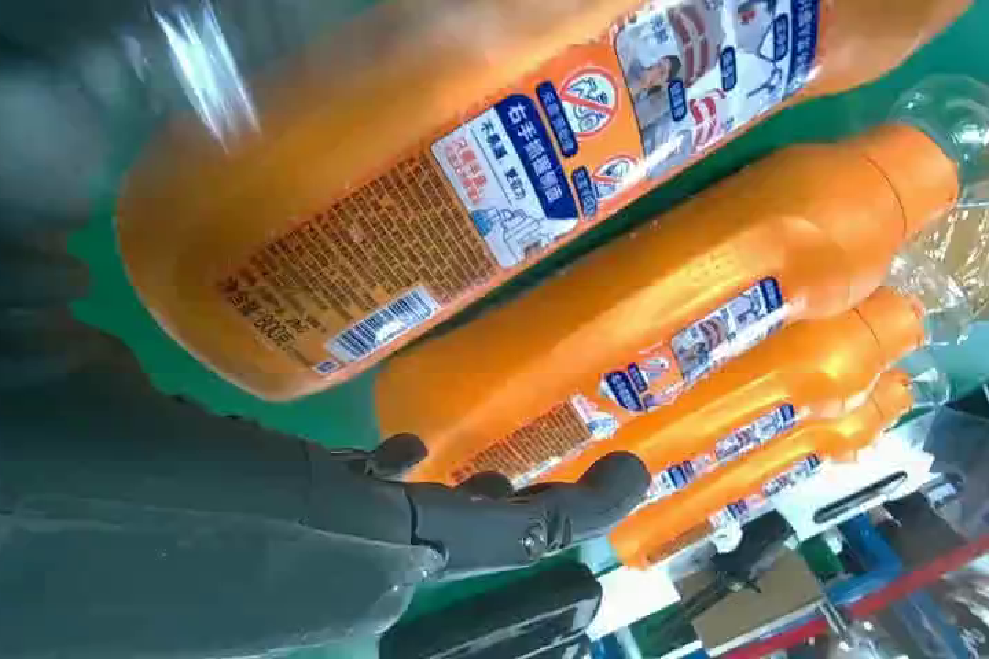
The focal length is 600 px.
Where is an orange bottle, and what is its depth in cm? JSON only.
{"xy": [651, 536], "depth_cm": 47.0}
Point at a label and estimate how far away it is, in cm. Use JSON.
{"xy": [622, 110], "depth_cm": 14.6}
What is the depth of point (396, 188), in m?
0.139
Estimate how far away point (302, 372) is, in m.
0.165
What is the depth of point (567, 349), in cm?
24.3
